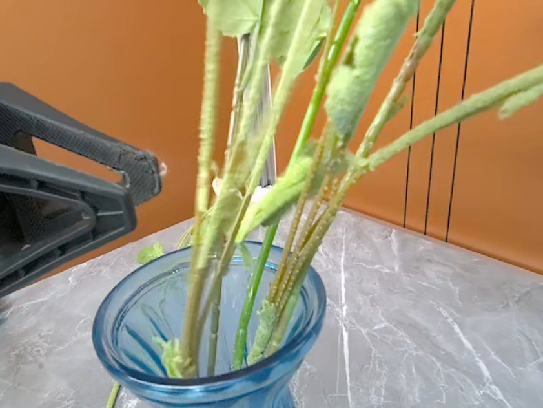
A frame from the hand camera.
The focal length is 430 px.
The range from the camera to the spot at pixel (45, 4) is 64.9 cm.
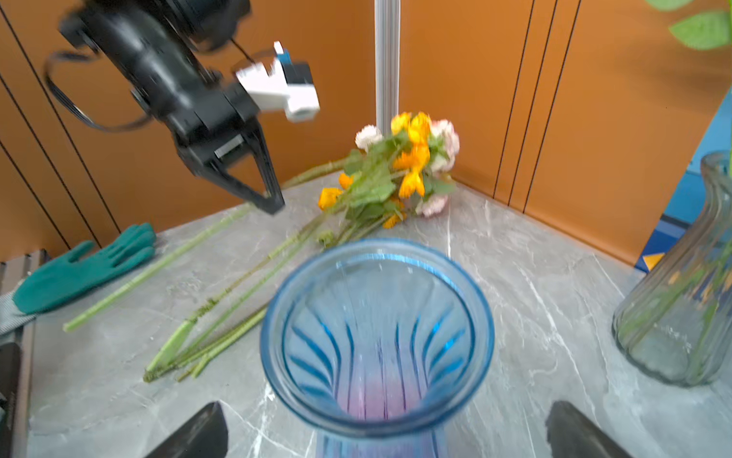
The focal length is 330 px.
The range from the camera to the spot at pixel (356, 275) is 18.3 cm.
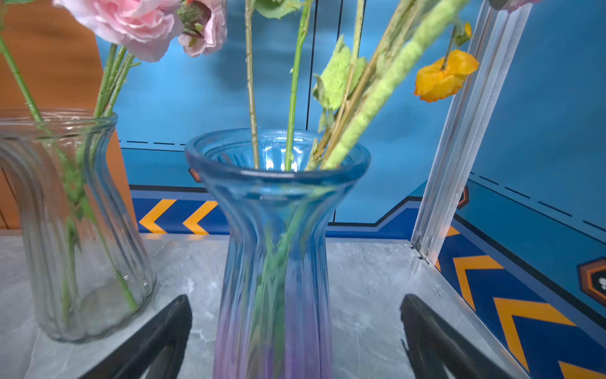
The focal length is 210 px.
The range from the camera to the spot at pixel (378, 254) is 40.3 cm.
